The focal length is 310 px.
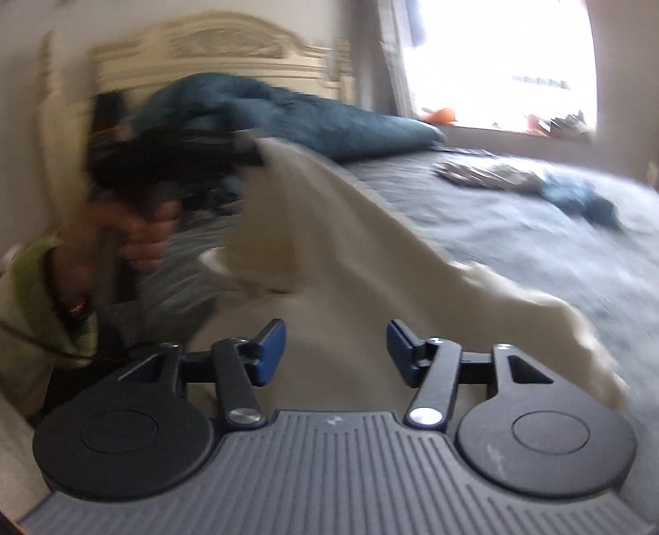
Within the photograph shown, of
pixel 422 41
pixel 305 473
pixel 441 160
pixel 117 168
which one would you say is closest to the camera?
pixel 305 473

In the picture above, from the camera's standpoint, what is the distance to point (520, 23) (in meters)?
1.827

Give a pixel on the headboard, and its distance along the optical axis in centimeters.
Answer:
(231, 45), 118.3 centimeters

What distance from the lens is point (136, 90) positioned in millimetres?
900

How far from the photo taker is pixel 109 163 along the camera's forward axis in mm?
180

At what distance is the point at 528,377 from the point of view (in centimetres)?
6.7

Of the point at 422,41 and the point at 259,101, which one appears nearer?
the point at 259,101

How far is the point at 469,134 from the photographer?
80.46 inches

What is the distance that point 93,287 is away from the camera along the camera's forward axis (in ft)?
0.684

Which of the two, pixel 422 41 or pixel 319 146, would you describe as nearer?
pixel 319 146

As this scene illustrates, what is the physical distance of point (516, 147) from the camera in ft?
6.131

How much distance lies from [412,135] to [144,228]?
1.421m

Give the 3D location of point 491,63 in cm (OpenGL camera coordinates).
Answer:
(149.7, 184.7, -223.1)

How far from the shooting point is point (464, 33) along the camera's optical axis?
2.192 m

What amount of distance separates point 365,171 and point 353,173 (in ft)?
0.174

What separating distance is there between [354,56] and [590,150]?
189.7 centimetres

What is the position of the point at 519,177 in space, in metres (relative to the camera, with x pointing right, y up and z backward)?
(0.521, 0.227, -0.740)

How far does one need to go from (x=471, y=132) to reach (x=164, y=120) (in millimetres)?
2039
